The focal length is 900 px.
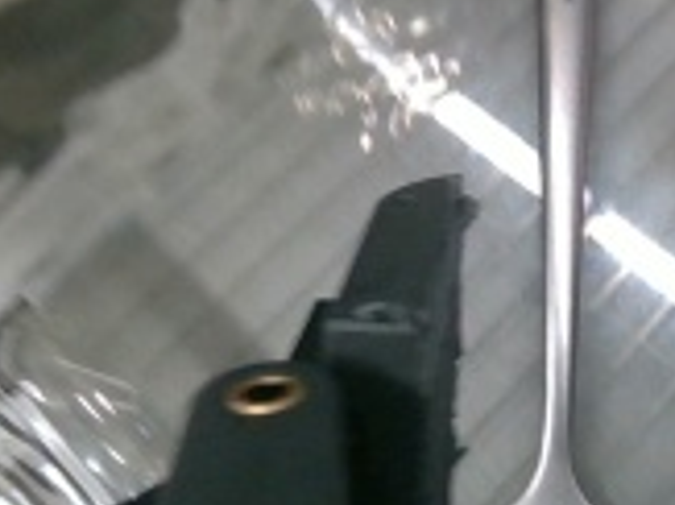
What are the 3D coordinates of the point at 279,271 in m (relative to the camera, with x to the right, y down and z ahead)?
(-0.010, 0.003, 0.177)

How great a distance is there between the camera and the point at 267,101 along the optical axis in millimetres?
186

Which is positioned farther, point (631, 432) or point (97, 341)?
point (97, 341)

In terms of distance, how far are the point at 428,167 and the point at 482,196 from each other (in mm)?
12

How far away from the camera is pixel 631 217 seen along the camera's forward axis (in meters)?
0.165

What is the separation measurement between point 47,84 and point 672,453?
0.142 m

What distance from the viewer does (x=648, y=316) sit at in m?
0.159

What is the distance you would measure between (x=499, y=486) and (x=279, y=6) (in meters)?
0.105

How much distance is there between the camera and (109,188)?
0.188 meters

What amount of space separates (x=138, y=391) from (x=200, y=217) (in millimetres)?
34

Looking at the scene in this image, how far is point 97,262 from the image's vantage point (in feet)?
0.608

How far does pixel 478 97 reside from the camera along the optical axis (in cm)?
17.7

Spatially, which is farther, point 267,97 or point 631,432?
point 267,97

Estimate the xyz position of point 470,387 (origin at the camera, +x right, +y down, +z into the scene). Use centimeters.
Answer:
(2.4, 2.4, 16.3)

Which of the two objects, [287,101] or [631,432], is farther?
[287,101]

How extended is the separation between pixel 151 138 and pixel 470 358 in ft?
0.255

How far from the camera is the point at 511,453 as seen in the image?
15.8cm

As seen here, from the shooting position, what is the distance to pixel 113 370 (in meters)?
0.179

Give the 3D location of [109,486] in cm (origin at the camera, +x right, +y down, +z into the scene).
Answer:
(-3.9, 4.1, 17.3)

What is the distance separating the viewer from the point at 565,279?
163 millimetres
